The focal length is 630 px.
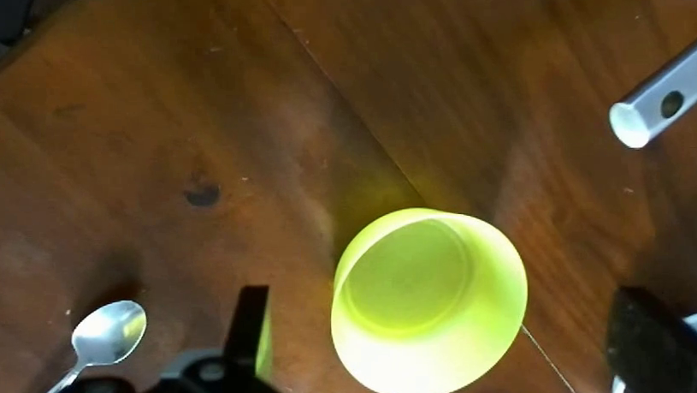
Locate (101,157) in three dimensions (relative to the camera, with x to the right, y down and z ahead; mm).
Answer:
(-136, -21, 342)

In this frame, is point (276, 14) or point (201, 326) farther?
point (201, 326)

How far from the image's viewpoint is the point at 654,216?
441 mm

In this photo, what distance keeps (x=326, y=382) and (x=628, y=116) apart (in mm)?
251

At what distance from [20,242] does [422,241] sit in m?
0.238

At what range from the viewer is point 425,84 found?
1.222 ft

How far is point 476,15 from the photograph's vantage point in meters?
0.368

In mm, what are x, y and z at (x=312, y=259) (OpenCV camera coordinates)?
(-23, 39, 389)

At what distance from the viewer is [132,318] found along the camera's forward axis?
37.2 centimetres

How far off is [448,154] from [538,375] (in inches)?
7.42

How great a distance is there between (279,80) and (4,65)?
14.1cm

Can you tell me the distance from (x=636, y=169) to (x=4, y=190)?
38.8cm

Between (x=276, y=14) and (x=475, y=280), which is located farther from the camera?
(x=475, y=280)

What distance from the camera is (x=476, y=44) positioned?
0.373 m

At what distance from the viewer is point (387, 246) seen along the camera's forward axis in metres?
0.397

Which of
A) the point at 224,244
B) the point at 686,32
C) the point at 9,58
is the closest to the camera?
the point at 9,58

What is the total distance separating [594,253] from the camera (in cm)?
43.7

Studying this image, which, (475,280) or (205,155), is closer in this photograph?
(205,155)

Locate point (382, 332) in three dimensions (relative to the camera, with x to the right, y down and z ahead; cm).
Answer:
(2.3, 9.1, 41.3)

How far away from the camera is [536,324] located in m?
0.444

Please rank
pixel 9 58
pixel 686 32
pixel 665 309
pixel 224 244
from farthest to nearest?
pixel 686 32 → pixel 224 244 → pixel 9 58 → pixel 665 309

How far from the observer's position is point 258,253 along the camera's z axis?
1.247 ft

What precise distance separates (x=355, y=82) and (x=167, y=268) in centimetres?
15.6
